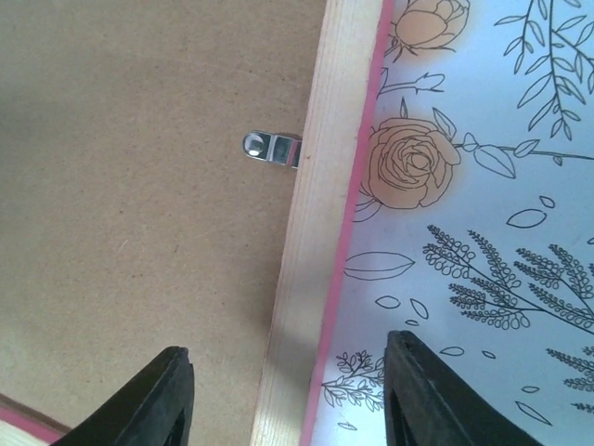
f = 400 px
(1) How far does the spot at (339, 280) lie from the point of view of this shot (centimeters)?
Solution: Around 12.2 cm
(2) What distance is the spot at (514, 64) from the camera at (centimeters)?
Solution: Around 10.9 cm
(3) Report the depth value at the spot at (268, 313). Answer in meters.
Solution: Around 0.119 m
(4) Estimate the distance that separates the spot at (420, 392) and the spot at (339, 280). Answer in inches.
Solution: Around 2.0 in
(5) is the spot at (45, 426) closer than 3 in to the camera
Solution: No
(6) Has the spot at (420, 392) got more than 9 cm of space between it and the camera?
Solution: No
